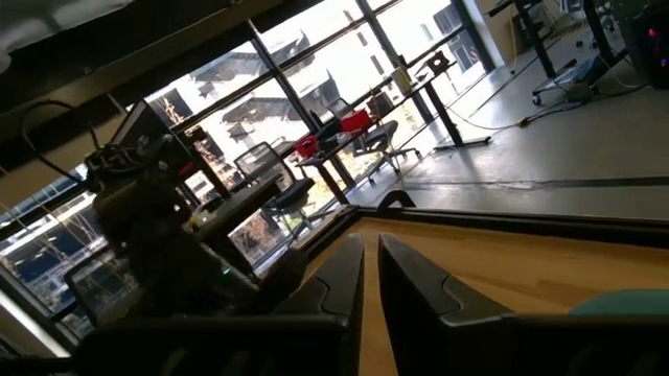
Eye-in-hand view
Of the point at <529, 164> and the point at <466, 38>, the camera is farther from the point at <466, 38>.
From the lens, the point at <72, 23> is about two hundred sixty centimetres away.
The camera sees the point at <392, 164> at a depth of four hundred twenty-five centimetres.
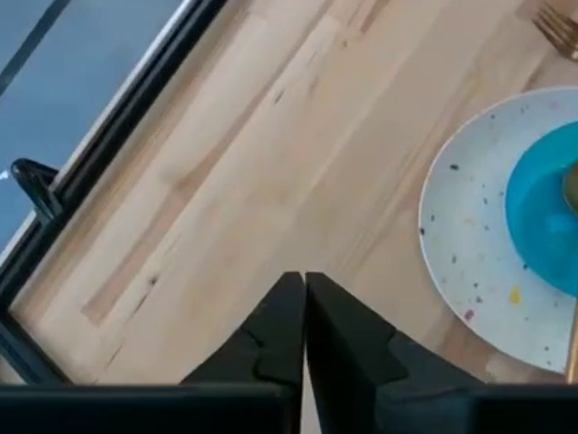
Of the point at <11, 232> and the point at <394, 57>, the camera is farther from the point at <11, 232>.
From the lens, the point at <67, 266> is about forty-one centimetres away.
The camera sees the point at <390, 121> at a depth of thirty-five centimetres.
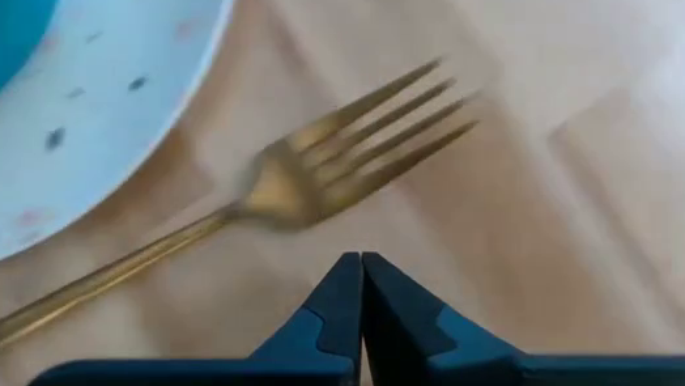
From the lens, the point at <618, 186> is about thirteen centimetres away.
The camera sees the point at <149, 293> at a depth of twelve centimetres.
